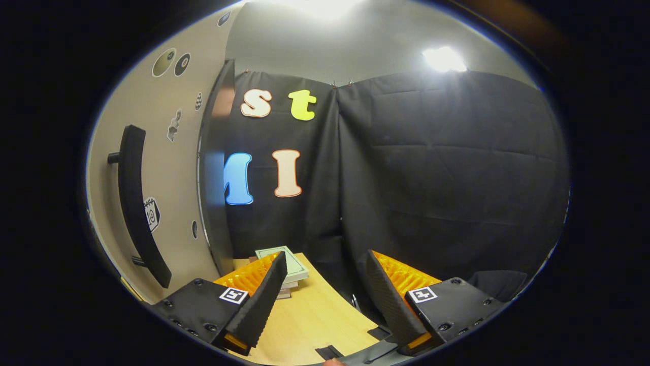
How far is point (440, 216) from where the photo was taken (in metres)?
0.580

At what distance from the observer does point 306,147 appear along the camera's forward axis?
3.290 feet

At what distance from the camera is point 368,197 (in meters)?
0.862

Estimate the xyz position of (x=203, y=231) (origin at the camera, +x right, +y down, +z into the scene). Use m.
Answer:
(-0.295, 0.122, 0.299)

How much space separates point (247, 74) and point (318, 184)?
97.8 centimetres

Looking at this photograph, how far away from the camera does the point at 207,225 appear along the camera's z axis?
1.016 feet

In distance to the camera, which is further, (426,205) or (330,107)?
(330,107)

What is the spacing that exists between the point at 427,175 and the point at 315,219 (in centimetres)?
73.6

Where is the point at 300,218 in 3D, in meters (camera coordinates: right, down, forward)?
(-0.160, 0.232, 1.005)

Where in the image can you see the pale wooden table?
(310,320)

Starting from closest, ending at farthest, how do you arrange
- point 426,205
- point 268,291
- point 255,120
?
point 268,291
point 426,205
point 255,120

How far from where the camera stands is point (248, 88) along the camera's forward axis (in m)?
0.737

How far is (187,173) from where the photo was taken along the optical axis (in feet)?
0.764

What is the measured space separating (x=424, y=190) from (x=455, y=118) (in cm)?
42.4

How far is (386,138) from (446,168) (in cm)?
35.9

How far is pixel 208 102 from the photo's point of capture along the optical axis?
0.869 ft

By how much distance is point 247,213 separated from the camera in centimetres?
81.3

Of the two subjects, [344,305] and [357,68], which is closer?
[344,305]
